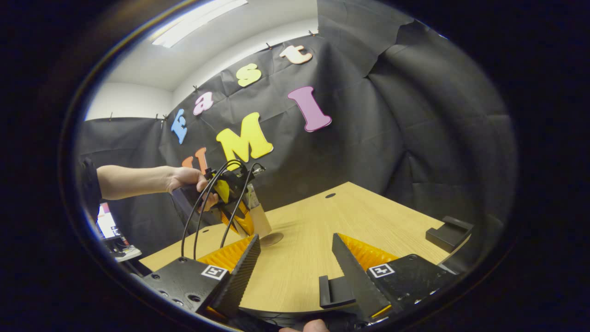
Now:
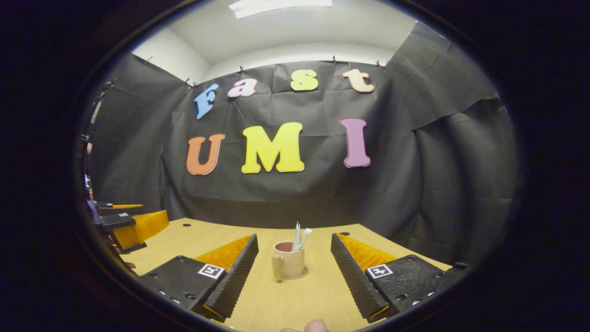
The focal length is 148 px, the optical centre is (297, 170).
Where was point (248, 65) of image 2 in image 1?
[200, 81]
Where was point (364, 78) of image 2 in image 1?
[300, 50]
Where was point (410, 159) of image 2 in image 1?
[373, 104]
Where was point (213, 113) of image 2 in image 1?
[189, 134]
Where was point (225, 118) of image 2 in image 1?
[200, 133]
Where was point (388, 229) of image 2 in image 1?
[381, 179]
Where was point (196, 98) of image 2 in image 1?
[172, 128]
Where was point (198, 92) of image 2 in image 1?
[171, 121]
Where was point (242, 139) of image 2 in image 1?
[218, 145]
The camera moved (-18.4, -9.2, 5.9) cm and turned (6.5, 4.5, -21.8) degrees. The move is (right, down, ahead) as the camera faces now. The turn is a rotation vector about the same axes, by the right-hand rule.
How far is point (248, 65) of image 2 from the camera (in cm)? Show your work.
Same point in image 1: (200, 81)
Lens distortion: too large to triangulate
Depth ~ 105.1 cm
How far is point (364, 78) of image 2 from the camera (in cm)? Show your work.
Same point in image 1: (300, 50)
Lens distortion: too large to triangulate
Depth ~ 84.4 cm
